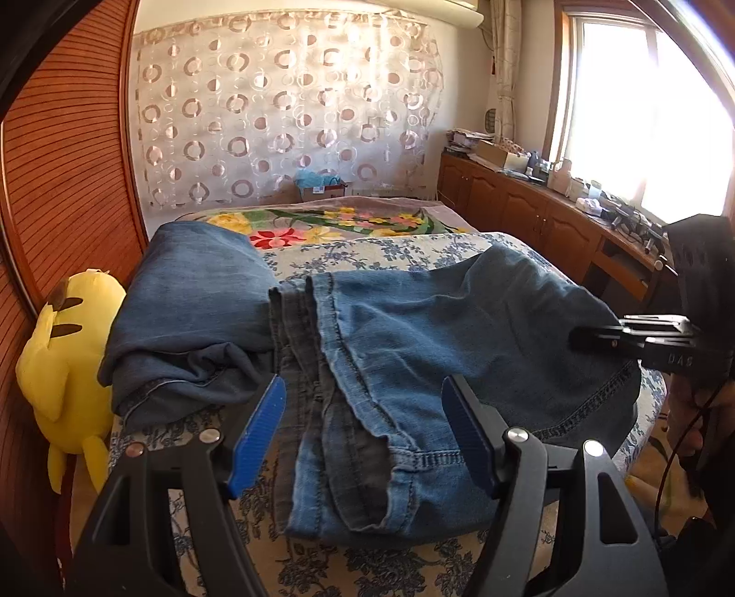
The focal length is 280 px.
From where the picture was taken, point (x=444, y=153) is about 2.02 m away.
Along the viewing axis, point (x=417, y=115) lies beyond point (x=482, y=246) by 1.27 m.
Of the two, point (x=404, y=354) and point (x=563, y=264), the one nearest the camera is point (x=404, y=354).
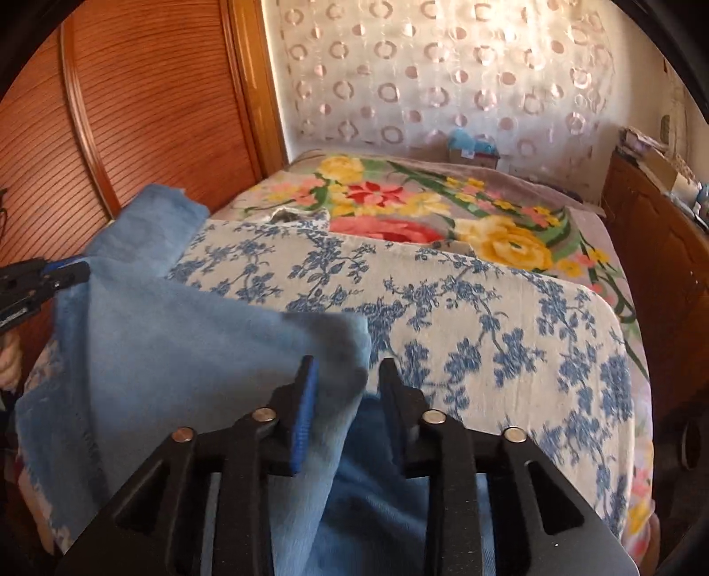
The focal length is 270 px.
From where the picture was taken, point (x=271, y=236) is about 0.30 m away.
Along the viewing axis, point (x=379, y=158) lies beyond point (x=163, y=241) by 0.82 m.
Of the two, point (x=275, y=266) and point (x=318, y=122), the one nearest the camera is point (x=275, y=266).
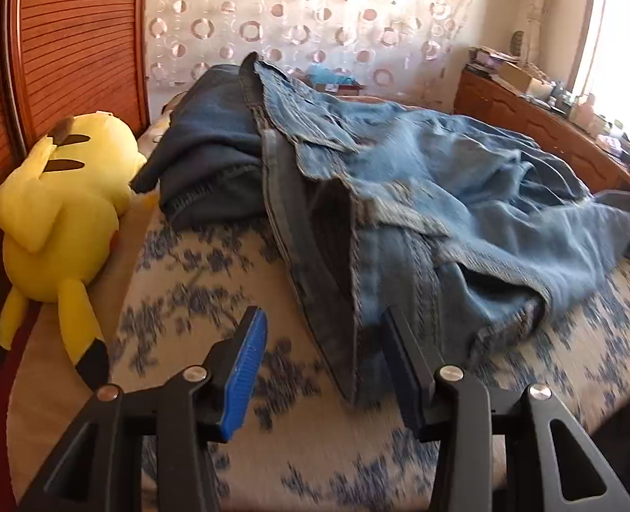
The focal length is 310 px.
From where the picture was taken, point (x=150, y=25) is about 1.37 m away.
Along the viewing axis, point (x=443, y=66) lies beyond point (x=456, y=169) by 1.52 m.
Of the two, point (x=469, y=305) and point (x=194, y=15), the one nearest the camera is point (x=469, y=305).
